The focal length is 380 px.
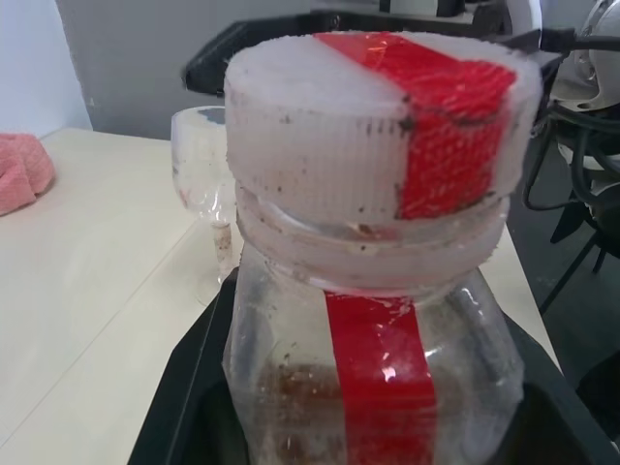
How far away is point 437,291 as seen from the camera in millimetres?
64

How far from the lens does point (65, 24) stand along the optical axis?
2.357 ft

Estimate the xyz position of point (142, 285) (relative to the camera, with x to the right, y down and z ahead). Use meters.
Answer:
(-0.179, 0.054, 0.390)

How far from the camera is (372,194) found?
0.200ft

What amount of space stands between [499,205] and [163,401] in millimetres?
64

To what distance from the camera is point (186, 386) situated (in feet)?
0.199

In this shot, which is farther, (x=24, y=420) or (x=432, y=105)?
(x=24, y=420)

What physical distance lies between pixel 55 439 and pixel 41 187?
398mm

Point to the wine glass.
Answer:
(201, 160)

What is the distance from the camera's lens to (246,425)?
0.201 feet

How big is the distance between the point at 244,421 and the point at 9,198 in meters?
0.587

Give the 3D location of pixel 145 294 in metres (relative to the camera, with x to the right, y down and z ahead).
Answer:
(-0.170, 0.062, 0.378)

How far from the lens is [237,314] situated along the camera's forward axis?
0.068m

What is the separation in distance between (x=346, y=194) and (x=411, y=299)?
20mm

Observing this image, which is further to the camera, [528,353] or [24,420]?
[24,420]

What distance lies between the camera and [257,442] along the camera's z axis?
6.1 centimetres

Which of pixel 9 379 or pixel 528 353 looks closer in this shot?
pixel 528 353

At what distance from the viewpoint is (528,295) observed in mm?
368
